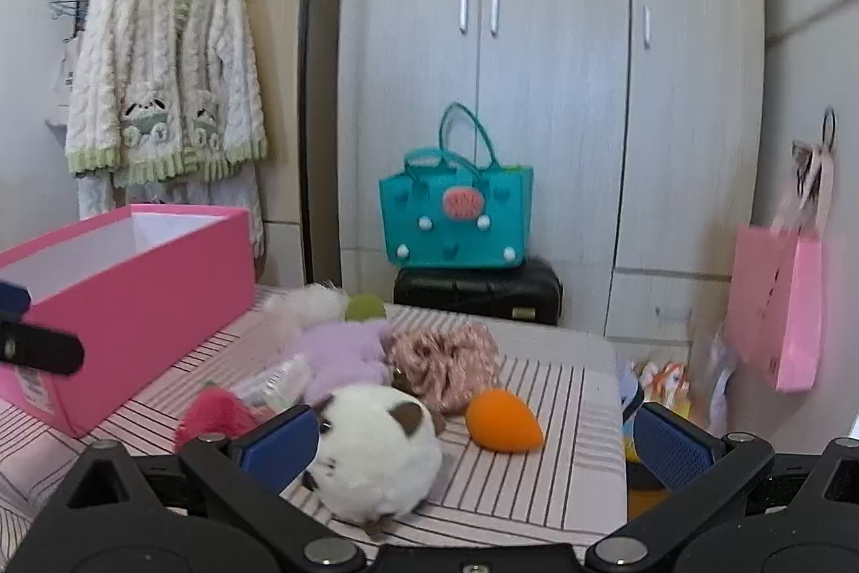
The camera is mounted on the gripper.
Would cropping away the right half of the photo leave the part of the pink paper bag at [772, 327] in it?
no
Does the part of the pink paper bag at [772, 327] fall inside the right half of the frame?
yes
